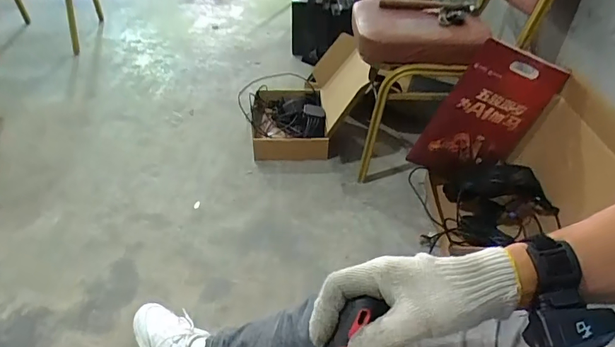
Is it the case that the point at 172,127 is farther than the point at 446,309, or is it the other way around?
the point at 172,127

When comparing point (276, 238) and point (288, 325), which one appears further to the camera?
point (276, 238)

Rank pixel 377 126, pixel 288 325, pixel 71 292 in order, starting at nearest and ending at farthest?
pixel 288 325 < pixel 71 292 < pixel 377 126

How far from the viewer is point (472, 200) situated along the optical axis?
1277 millimetres

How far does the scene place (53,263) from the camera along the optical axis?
42.43 inches

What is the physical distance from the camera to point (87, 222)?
114.6 centimetres

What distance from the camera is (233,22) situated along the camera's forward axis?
5.921 ft

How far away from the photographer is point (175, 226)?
1.176 metres

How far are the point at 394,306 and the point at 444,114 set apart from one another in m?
0.917

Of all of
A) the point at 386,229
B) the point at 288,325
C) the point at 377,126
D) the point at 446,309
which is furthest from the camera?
the point at 377,126

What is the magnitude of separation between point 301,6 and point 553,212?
1041mm

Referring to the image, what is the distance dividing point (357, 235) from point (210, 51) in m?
0.941

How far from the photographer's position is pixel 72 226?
1.139 meters

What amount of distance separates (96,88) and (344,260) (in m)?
1.118

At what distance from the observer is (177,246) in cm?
113.1

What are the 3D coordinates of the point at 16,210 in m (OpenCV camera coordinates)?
(-0.765, 0.098, 1.164)

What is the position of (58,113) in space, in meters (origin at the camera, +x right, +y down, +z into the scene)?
(-0.824, -0.198, 1.462)

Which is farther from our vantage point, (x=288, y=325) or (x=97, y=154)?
(x=97, y=154)

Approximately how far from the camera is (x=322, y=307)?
14.47 inches

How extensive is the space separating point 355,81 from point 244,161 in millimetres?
414

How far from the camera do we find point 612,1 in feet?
3.247

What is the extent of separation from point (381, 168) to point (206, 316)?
710mm

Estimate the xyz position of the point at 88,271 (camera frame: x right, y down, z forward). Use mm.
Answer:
(-536, 239, 1080)
